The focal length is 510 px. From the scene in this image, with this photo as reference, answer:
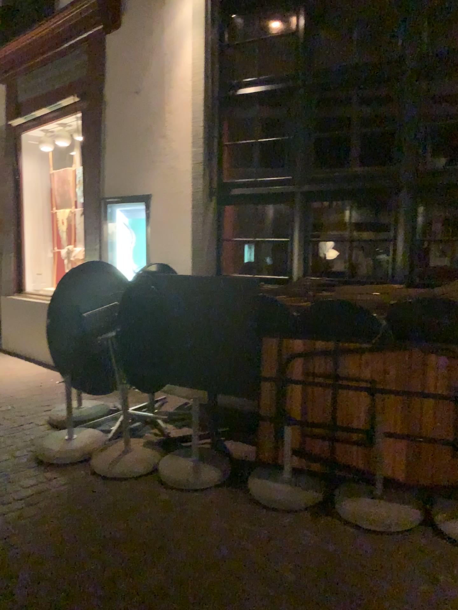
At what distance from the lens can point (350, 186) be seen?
390 centimetres

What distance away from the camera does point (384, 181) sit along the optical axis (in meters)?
3.79

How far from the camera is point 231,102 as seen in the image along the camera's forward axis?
4.29 metres

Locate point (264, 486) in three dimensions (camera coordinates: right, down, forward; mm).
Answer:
(203, 1039, 2809)

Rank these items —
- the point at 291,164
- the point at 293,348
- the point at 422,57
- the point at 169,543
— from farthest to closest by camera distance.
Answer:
1. the point at 291,164
2. the point at 422,57
3. the point at 293,348
4. the point at 169,543

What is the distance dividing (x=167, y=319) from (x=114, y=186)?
6.39 ft

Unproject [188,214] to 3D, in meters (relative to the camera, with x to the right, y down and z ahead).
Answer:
(-0.34, -0.71, 4.30)

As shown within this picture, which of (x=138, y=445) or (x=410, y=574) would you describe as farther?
(x=138, y=445)

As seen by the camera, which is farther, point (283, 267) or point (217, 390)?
point (283, 267)

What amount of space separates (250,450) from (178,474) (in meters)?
0.57

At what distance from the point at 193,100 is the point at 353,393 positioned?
275cm

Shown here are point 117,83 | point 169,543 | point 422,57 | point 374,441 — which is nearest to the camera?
point 169,543

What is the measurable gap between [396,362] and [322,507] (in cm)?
87

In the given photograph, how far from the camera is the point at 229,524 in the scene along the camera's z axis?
2.58 metres

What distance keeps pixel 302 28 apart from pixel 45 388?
12.1 feet

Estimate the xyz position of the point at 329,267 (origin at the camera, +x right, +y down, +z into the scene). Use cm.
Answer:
(81, -25, 408)

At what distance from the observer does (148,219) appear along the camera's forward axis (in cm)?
462

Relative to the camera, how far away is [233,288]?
10.7 ft

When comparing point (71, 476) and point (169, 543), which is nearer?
point (169, 543)

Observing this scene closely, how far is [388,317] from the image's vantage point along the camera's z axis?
287 centimetres

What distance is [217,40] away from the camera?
13.9ft

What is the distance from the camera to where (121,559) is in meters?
2.32

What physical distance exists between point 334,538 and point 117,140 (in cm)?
390
